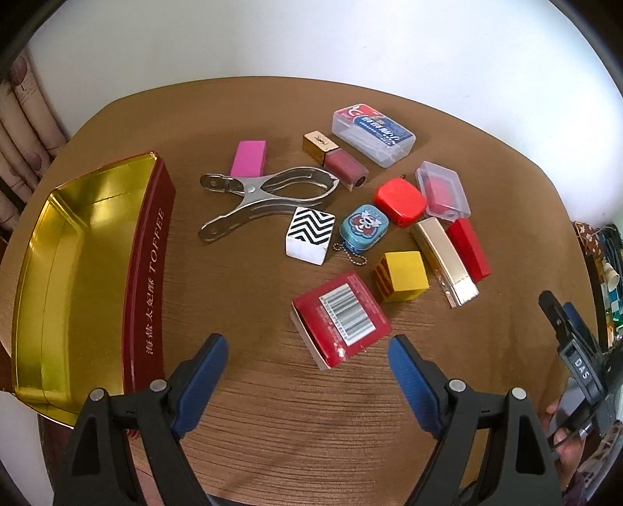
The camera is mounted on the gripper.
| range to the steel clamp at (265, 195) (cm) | 18.3 |
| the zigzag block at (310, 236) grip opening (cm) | 2.9 |
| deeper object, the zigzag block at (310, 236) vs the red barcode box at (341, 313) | zigzag block |
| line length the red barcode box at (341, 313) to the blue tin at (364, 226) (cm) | 7.6 |
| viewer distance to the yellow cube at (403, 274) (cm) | 15.7 |
